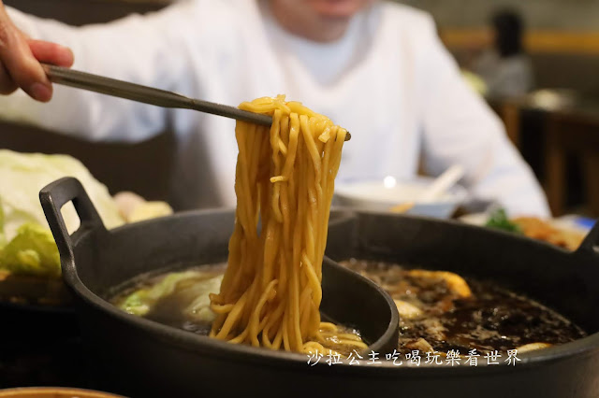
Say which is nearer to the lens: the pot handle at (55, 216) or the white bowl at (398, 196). The pot handle
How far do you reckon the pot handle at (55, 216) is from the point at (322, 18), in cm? 59.5 centimeters
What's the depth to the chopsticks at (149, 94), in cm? 47.9 centimeters
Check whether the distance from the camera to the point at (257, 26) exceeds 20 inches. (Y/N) Y
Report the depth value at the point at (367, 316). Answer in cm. 52.4 centimeters
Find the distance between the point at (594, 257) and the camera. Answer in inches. 21.2 inches
